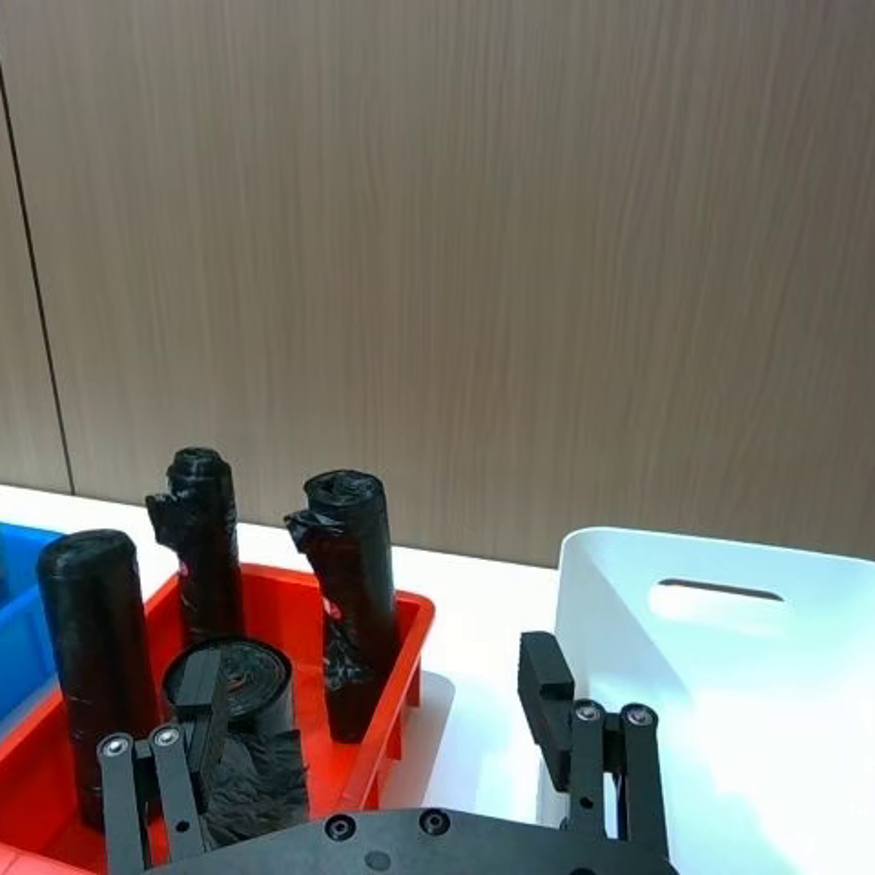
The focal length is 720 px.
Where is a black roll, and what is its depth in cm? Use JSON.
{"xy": [90, 578], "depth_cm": 32.4}
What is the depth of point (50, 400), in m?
0.718
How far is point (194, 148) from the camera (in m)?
0.584
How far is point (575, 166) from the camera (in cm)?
49.9
